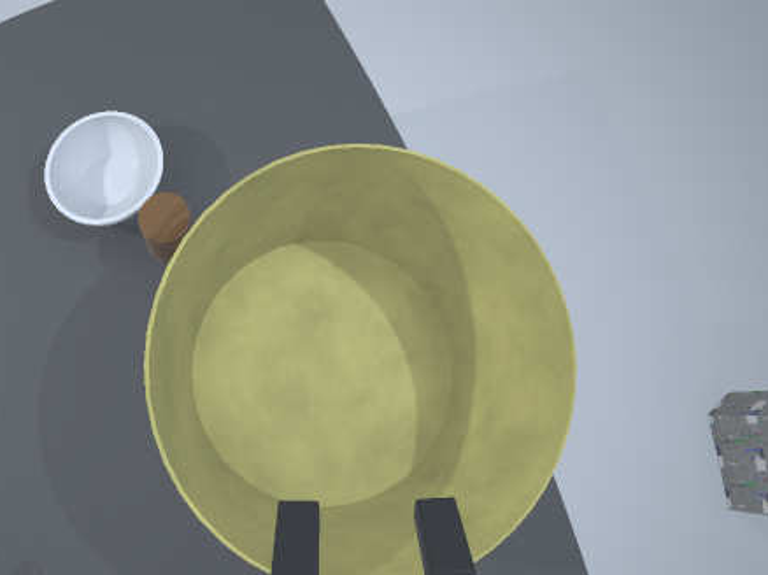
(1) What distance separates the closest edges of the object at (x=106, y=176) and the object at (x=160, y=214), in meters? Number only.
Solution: 0.008
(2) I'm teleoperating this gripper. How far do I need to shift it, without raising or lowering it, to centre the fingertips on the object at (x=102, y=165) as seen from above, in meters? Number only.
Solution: 0.227
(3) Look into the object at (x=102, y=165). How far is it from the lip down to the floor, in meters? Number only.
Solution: 0.028
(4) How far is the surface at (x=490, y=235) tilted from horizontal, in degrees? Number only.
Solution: 87
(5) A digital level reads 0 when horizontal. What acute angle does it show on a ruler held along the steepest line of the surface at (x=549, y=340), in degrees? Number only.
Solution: 88
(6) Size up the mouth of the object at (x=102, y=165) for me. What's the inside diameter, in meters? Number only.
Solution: 0.084
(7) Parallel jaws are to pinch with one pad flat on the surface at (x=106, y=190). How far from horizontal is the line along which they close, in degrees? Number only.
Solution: 90
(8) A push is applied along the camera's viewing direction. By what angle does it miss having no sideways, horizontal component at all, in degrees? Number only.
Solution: 22
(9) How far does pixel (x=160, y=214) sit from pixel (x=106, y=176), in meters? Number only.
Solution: 0.091
